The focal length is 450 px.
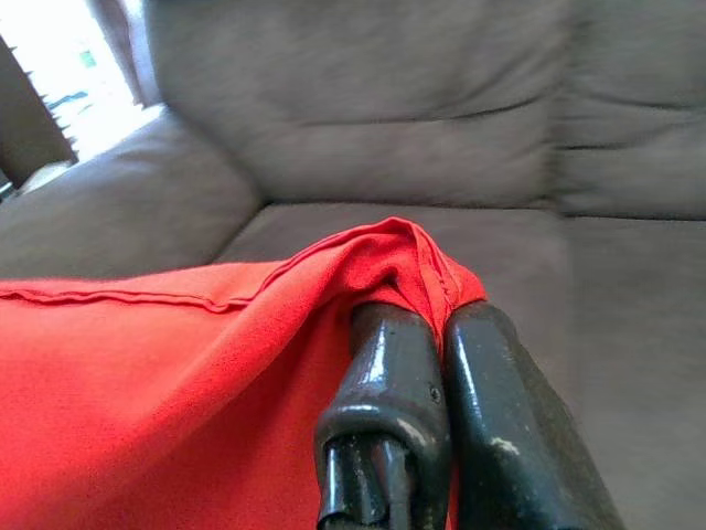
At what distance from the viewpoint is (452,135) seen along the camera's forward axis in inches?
24.25

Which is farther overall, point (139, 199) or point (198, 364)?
point (139, 199)

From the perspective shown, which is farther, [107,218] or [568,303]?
[107,218]

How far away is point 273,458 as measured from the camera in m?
0.093

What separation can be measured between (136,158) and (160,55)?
188 mm

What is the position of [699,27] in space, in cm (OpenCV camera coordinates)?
(38.3, -25.6, 49.1)

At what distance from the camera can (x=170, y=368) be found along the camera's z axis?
90mm

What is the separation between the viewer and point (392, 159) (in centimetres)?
65.0

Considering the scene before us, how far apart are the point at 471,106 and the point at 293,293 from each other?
0.583 m

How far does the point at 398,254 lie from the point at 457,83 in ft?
1.861

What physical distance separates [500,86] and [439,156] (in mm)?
117

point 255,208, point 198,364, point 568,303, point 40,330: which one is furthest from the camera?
point 255,208

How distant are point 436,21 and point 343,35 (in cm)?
12.5

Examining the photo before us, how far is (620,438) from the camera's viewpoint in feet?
1.222

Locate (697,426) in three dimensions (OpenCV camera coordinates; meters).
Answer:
(0.283, 0.136, 0.363)

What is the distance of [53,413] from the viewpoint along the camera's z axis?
0.303 ft

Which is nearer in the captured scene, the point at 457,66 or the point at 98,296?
the point at 98,296

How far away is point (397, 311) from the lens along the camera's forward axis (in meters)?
0.078

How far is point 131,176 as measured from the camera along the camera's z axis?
2.132 feet

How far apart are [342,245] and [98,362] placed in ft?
0.189

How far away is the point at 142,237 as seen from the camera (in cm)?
58.0

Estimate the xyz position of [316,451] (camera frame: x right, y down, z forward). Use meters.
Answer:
(-0.005, 0.026, 0.060)

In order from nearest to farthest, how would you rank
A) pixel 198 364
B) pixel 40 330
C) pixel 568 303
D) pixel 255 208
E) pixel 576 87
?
pixel 198 364 → pixel 40 330 → pixel 568 303 → pixel 576 87 → pixel 255 208
